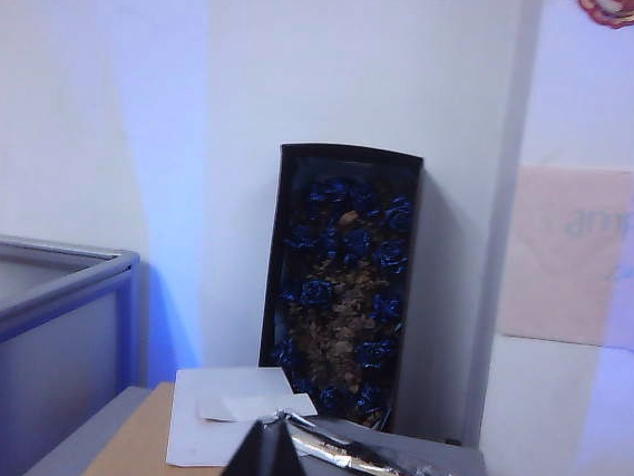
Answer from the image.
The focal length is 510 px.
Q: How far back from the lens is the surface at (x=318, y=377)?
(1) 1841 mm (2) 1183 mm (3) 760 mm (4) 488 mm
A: 3
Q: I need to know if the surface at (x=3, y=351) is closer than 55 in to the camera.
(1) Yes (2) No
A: 1
